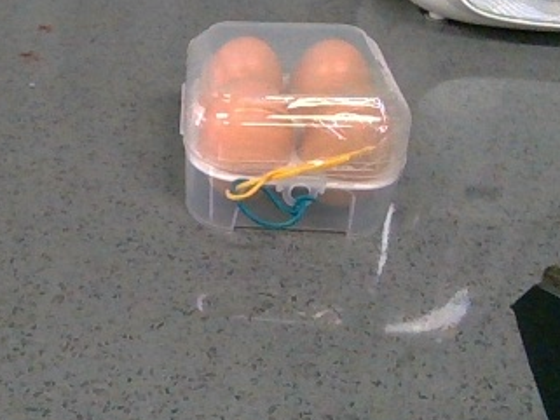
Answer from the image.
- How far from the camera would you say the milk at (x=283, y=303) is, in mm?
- I don't see the milk anywhere in the frame.
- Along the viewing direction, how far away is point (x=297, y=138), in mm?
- I'd say 306 mm.
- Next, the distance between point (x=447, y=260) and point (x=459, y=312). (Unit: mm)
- About 33 mm.
